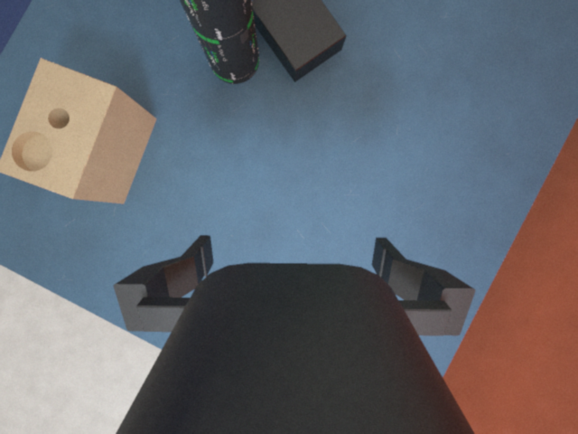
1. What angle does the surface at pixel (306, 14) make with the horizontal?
0 degrees.
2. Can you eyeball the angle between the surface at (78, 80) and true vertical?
90 degrees.
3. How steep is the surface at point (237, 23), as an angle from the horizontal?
90 degrees.
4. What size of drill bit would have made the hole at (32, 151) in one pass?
3.2 cm.
